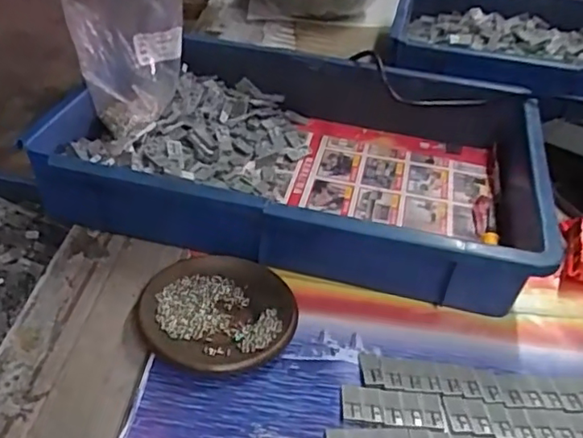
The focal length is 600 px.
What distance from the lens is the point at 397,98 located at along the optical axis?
2.123 ft

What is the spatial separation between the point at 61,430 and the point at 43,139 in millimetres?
242

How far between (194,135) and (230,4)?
555 millimetres

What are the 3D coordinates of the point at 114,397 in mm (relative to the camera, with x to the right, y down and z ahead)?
(-119, 120, 401)

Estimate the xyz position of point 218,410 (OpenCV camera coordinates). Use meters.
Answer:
(-0.048, 0.126, 0.395)

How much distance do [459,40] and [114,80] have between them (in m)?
0.498

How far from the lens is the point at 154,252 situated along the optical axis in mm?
517

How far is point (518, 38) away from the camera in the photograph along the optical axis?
88.9cm

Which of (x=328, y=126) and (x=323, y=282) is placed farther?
(x=328, y=126)

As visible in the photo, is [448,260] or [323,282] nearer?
[448,260]

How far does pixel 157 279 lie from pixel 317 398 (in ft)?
0.511

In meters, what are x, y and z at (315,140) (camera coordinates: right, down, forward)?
(0.027, -0.089, 0.688)

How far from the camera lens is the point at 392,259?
0.452m

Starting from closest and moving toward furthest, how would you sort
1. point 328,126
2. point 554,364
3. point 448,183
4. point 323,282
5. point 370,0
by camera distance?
point 554,364 < point 323,282 < point 448,183 < point 328,126 < point 370,0

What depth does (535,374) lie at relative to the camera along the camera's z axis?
0.435 meters

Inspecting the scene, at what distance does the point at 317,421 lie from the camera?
395mm

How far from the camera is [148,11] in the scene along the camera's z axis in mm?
580

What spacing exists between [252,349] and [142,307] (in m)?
0.088

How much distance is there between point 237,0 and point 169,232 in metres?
0.709

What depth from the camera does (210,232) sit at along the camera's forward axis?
1.591 feet

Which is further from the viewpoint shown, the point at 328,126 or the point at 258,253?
the point at 328,126

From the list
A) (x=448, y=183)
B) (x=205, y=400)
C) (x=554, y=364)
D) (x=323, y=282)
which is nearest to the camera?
(x=205, y=400)

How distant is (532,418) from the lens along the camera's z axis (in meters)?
0.407
